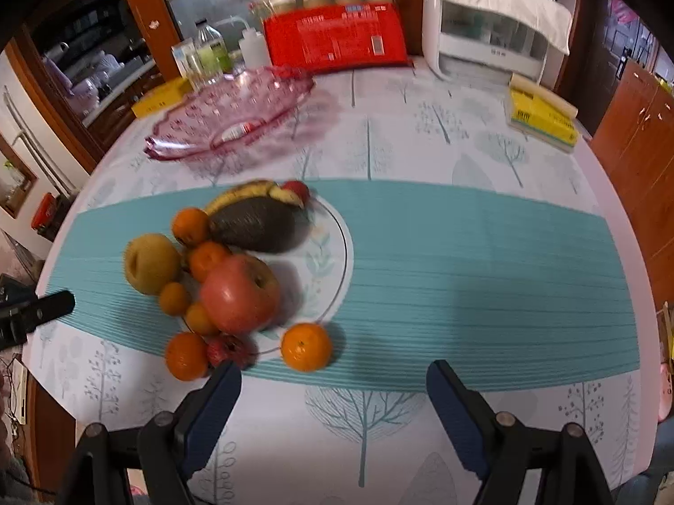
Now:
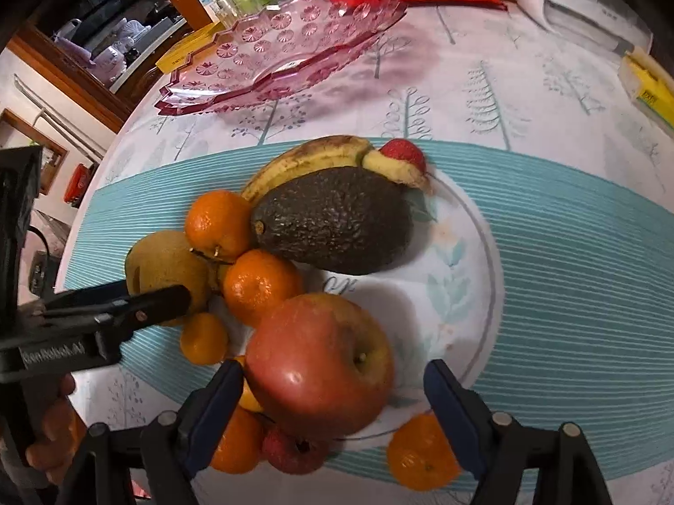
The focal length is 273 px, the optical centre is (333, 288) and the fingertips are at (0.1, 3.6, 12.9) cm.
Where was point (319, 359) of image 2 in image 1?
[237, 276]
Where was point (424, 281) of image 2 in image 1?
[303, 256]
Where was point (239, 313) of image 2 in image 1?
[198, 276]
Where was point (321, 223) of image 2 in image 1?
[243, 222]
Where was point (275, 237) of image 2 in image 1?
[221, 230]
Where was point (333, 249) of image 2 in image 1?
[249, 234]
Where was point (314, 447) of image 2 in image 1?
[238, 349]
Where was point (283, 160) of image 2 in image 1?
[227, 194]
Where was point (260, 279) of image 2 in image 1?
[211, 253]
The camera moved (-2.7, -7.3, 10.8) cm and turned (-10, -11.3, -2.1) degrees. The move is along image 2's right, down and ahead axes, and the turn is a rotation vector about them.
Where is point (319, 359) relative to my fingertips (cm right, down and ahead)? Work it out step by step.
Same point in image 1: (237, 276)
Lens distortion: small
With the camera's turn undone = (237, 276) rotated by (10, 11.3, 2.1) degrees = (294, 227)
Shift in y = 227 − 359 = -132 px
Pixels from centre = 227 − 288 = -61 px
Depth = (focal length × move down − pixels from centre × move ahead) / shift = (273 × (-7.3) − (-61) × 10.8) / (-132) = (-1992.9 − (-658.8)) / (-132) = -1334.1 / (-132) = 10.1 cm
Right of the camera = (x − centre x) × depth / focal length = (319 − 333) × 10.1 / 273 = -0.5 cm
Down from the camera = (y − centre y) × depth / focal length = (359 − 288) × 10.1 / 273 = 2.6 cm
Offset = (right, down, depth) − fingertips = (-0.5, 2.6, 10.1) − (0.1, 3.6, 12.9) = (-0.6, -1.0, -2.8) cm
Would the fingertips close on that exact spot? maybe
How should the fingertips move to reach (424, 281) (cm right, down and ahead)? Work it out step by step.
Same point in image 1: (303, 256)
Lens distortion: small
With the camera's turn undone = (303, 256) rotated by (10, 11.3, 2.1) degrees = (359, 206)
Shift in y = 206 − 281 = -75 px
Pixels from centre = 206 − 288 = -82 px
Depth = (focal length × move down − pixels from centre × move ahead) / shift = (273 × (-7.3) − (-82) × 10.8) / (-75) = (-1992.9 − (-885.6)) / (-75) = -1107.3 / (-75) = 14.8 cm
Right of the camera ≈ 5.1 cm
Down from the camera ≈ -0.4 cm
Offset = (right, down, depth) − fingertips = (5.1, -0.4, 14.8) − (0.1, 3.6, 12.9) = (5.0, -4.0, 1.9) cm
Would the fingertips close on that exact spot? no
